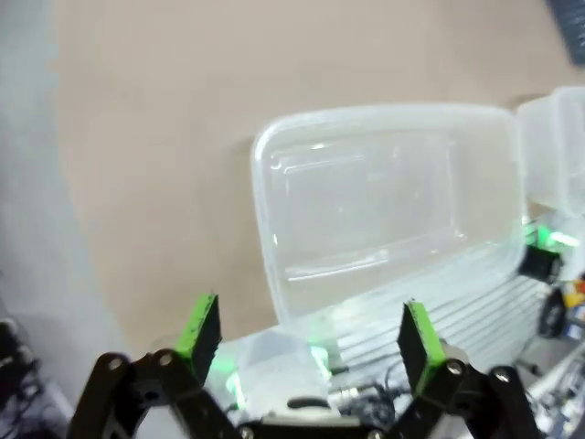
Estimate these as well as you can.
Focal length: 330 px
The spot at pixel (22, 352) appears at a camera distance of 42 in.
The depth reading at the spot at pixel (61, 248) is 43 in.
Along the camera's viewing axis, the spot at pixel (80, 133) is 13 in out.
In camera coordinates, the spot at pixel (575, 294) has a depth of 27 in.
